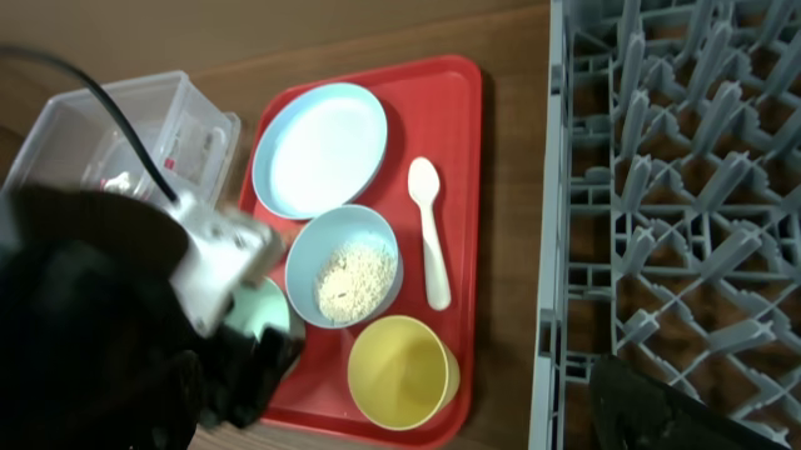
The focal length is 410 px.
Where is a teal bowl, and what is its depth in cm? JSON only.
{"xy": [352, 224], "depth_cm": 41.2}
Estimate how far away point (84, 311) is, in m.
0.153
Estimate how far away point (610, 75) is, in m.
0.379
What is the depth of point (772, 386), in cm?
26.0
